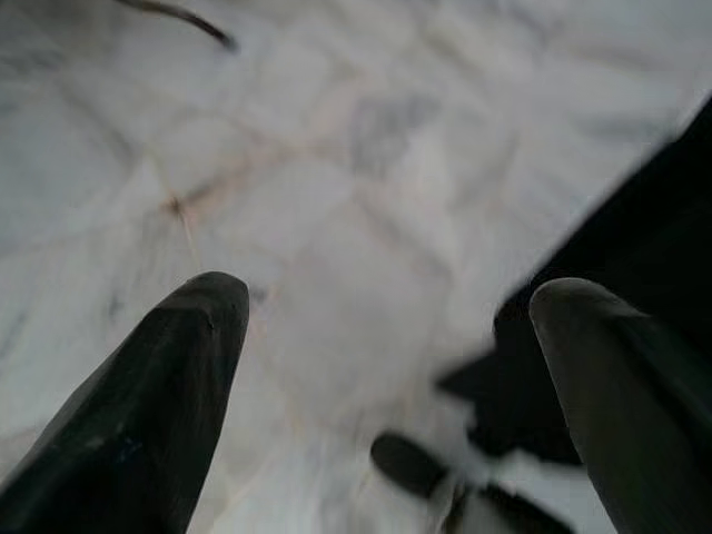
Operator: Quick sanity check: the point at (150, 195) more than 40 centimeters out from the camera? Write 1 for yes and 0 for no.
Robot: 1
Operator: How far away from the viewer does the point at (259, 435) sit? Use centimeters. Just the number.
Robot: 65.1
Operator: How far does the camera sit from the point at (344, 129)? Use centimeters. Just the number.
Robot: 86.9
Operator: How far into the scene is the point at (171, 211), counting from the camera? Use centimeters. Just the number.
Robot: 79.7
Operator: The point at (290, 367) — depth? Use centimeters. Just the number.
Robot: 68.8
